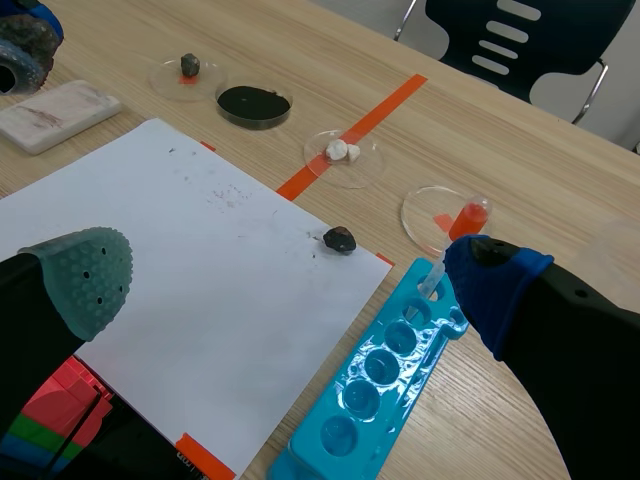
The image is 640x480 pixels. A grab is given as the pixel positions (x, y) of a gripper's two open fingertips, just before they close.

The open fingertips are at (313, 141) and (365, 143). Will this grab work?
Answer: No

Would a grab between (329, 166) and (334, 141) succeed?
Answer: Yes

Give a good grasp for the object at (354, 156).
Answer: [[312, 144], [372, 163]]

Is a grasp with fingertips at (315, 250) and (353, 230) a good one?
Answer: Yes

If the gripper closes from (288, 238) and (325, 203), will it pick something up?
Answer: No

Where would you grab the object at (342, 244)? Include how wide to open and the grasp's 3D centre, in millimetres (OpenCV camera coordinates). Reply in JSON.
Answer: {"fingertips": [[319, 263], [358, 226]], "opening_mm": 57, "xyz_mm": [12, 6, 349]}

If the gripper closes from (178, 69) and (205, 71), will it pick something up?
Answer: Yes

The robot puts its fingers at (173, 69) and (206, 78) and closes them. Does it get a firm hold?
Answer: Yes

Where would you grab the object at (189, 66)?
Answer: [[173, 72], [208, 72]]

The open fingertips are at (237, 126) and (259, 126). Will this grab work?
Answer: No

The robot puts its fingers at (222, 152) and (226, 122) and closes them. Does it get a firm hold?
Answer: No

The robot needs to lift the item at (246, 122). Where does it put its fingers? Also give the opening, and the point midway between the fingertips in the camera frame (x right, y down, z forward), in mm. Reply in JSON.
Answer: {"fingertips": [[246, 141], [253, 114]], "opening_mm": 48, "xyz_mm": [-83, -121, 429]}

